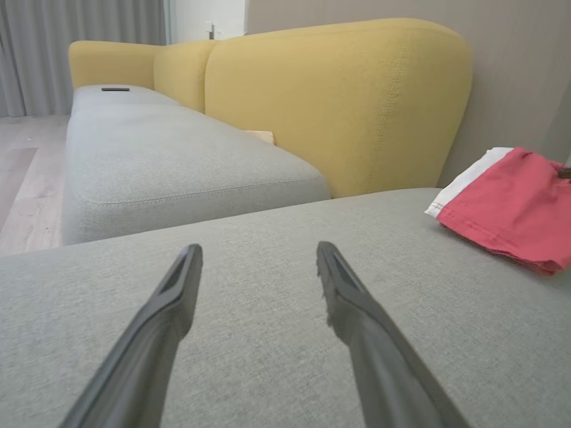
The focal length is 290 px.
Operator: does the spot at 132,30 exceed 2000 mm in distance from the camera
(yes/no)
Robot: Yes.
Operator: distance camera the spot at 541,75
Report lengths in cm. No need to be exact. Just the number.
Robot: 67
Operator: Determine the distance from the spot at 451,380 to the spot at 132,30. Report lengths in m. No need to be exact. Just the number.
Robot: 3.83
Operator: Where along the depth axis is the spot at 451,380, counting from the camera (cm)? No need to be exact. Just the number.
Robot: 18
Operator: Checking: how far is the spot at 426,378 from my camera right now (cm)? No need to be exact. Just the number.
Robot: 6
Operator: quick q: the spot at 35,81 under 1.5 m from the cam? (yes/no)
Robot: No.
